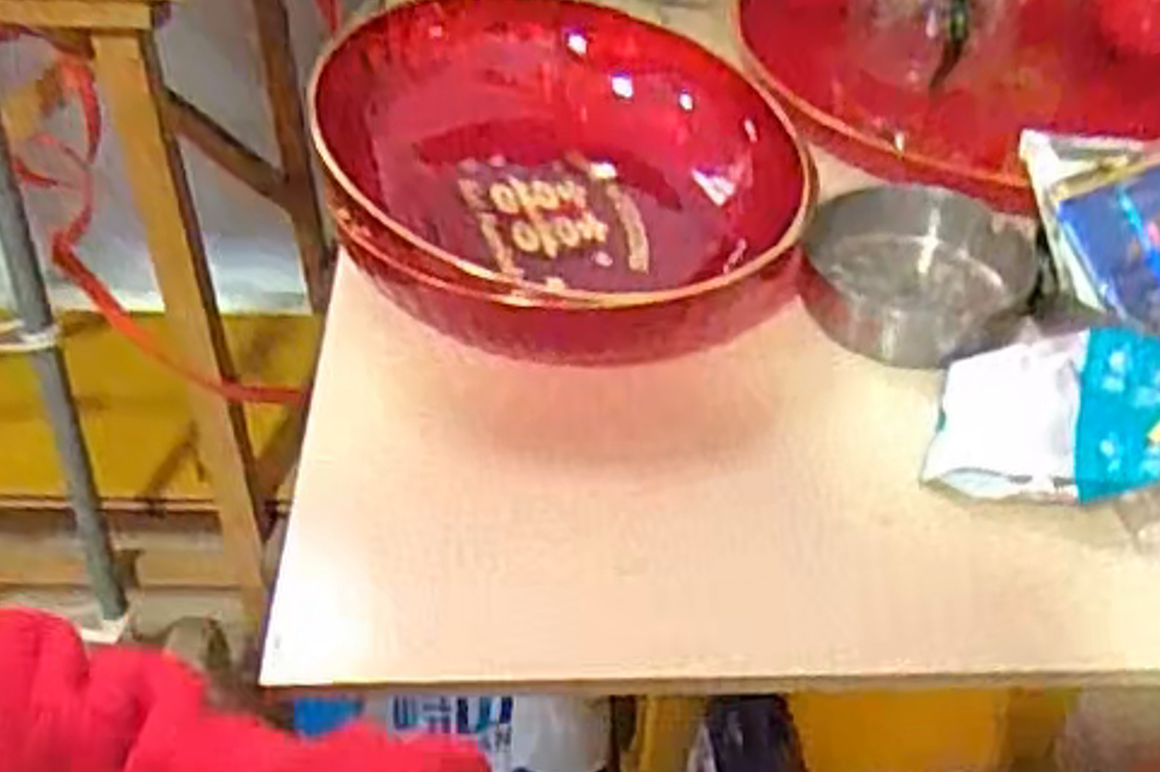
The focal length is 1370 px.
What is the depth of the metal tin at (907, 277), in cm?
59.6
